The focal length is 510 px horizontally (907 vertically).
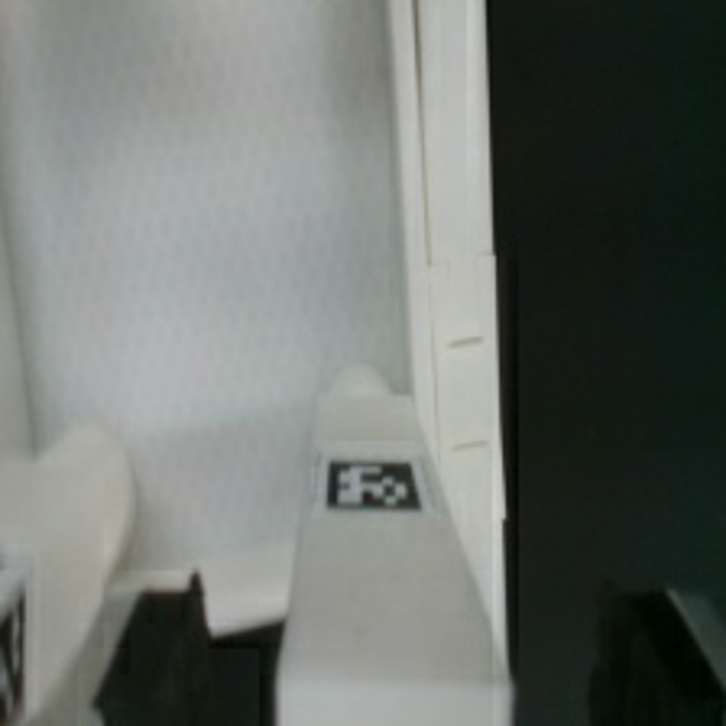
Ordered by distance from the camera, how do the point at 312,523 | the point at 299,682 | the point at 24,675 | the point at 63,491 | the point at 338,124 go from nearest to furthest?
the point at 299,682 < the point at 312,523 < the point at 24,675 < the point at 63,491 < the point at 338,124

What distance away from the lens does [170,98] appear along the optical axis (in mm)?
184

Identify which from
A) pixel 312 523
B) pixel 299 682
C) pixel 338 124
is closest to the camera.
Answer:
pixel 299 682

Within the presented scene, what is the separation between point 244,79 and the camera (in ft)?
0.605

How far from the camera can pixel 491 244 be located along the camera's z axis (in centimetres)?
16.8

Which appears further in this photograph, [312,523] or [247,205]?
[247,205]

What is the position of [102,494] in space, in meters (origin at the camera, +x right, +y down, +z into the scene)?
(-0.091, 0.026, 0.176)

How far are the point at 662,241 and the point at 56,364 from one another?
0.756 feet

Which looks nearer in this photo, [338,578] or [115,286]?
[338,578]

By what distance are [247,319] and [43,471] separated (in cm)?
7.3

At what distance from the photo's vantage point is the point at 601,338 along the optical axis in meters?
0.200

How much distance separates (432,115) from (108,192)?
11.7cm

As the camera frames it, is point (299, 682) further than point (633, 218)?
No

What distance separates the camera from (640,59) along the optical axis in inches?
7.51

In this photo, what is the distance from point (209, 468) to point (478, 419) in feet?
0.336

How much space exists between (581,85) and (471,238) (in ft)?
0.203

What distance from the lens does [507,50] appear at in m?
0.188

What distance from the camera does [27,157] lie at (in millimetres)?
183

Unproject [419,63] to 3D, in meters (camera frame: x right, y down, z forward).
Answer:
(0.017, -0.053, 0.164)

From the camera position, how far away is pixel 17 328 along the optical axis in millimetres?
188

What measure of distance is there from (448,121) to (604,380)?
9.1 cm

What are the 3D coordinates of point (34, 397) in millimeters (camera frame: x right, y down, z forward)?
(-125, 8, 192)

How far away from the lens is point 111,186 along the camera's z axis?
186 mm
